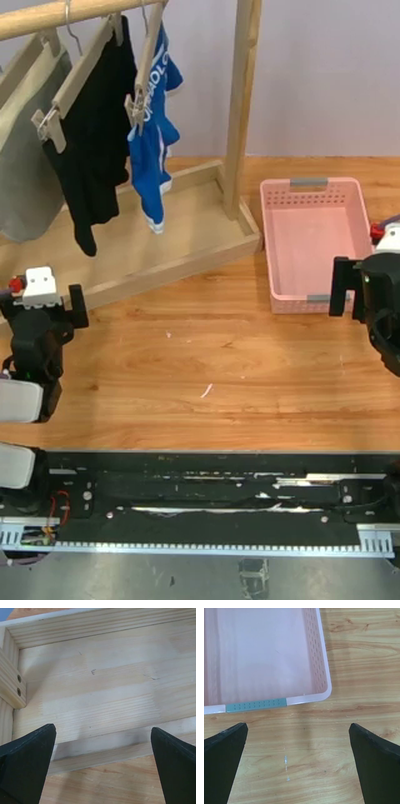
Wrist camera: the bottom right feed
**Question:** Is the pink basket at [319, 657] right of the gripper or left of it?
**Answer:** Right.

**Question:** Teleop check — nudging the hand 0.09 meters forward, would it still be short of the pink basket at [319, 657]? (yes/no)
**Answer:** Yes.

